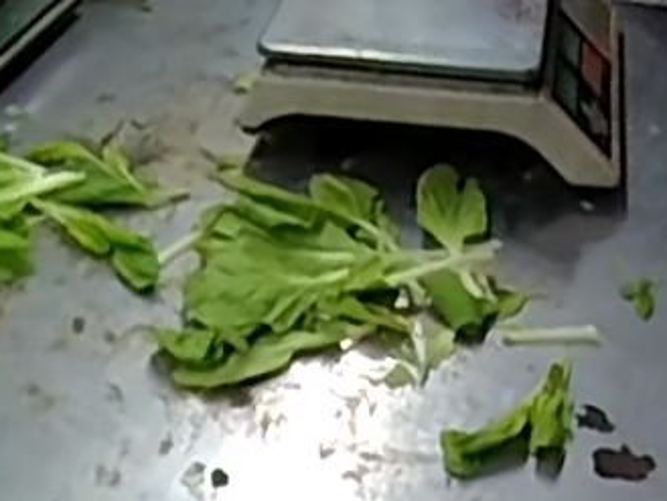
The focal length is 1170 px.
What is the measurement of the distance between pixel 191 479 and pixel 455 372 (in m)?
0.188

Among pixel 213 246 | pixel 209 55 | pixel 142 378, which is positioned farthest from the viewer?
pixel 209 55

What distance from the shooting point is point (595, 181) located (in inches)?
36.37

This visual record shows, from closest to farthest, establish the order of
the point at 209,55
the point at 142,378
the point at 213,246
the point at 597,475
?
the point at 597,475 → the point at 142,378 → the point at 213,246 → the point at 209,55

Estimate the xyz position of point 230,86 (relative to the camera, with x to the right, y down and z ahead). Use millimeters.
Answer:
(-97, -154, 1102)

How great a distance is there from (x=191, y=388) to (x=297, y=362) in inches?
2.81

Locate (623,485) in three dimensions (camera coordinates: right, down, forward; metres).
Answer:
(0.175, 0.142, 0.700)

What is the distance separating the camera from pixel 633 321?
2.677 feet

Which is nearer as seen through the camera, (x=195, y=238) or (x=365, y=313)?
(x=365, y=313)

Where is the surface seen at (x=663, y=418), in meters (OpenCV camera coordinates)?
(0.210, 0.107, 0.734)

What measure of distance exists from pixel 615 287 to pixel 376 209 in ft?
0.629

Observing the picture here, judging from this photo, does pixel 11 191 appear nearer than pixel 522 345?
No

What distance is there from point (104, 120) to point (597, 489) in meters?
0.574

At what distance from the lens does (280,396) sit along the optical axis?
76.6 centimetres

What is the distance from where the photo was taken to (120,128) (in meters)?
1.046

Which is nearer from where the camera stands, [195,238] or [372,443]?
[372,443]

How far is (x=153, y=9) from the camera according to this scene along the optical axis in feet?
4.015

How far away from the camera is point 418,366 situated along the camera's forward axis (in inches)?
31.13

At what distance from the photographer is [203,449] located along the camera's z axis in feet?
2.402

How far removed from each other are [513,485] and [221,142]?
440mm

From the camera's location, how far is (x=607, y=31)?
111.7 centimetres

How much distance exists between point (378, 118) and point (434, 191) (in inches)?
2.94

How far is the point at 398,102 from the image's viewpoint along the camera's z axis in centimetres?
92.7
